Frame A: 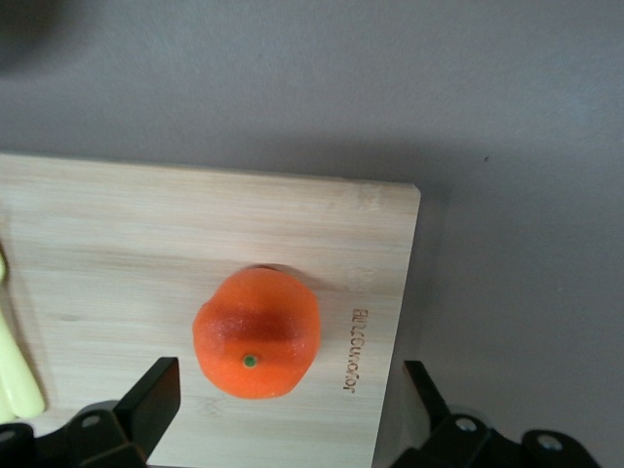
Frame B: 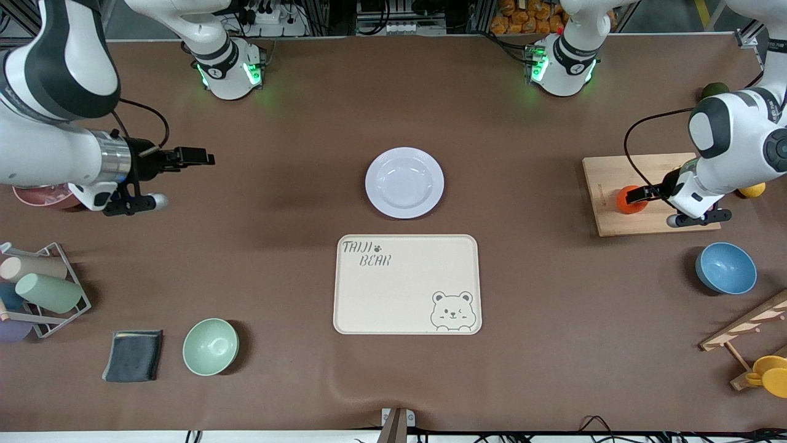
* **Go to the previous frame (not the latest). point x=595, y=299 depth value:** 0.270 metres
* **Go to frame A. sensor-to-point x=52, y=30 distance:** 0.210 metres
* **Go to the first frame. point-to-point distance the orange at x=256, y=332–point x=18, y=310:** 0.177 metres
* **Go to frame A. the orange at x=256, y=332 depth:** 0.200 metres
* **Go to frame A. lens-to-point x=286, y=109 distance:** 0.225 metres
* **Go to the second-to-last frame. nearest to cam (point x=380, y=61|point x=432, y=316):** point x=380, y=61
